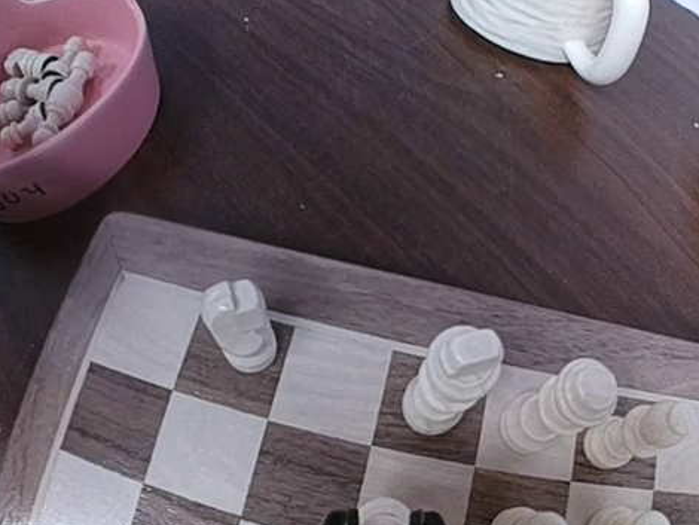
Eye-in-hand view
Comparing the point at (168, 6) with the pink bowl at (57, 167), the object at greater depth is the point at (168, 6).
Looking at the pawn at (382, 524) and the point at (391, 88), the camera sits closer to the pawn at (382, 524).
The point at (195, 131) sits 222 mm from the camera.
A string stretched from the pawn at (382, 524) to the pink bowl at (57, 167) would measure 177 mm.
In camera coordinates, the point at (430, 368) has a depth of 102 mm.
Going straight from the point at (195, 131) to the point at (335, 12) covers 112 mm.
